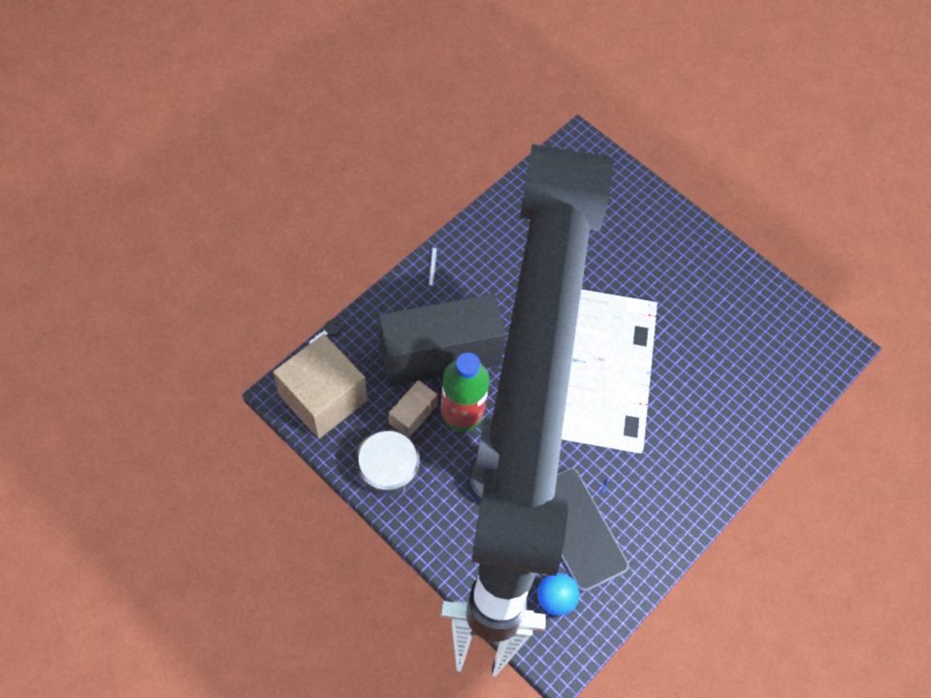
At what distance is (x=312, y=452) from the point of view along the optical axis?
1.396 m

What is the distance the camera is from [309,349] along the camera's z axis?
1.374m

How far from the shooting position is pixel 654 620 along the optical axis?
210.9 centimetres

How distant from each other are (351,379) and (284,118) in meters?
1.458

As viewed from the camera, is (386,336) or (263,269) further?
(263,269)

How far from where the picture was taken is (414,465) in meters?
1.358

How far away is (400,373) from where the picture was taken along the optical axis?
141.5cm

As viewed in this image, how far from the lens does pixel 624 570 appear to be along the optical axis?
1.337m

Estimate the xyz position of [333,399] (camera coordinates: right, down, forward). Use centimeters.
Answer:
(-17.4, 6.7, 134.3)

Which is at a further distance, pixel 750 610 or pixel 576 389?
pixel 750 610

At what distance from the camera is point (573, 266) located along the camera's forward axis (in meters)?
0.805

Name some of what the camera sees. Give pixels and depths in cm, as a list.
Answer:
- can (387,462): 135.8 cm

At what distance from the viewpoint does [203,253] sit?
2.442m

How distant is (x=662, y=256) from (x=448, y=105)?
4.161 ft

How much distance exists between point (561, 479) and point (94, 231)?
1546 millimetres

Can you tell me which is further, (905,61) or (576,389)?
(905,61)

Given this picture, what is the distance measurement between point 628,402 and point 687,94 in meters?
1.546

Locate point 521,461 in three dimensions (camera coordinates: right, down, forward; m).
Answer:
(0.043, 0.087, 0.785)
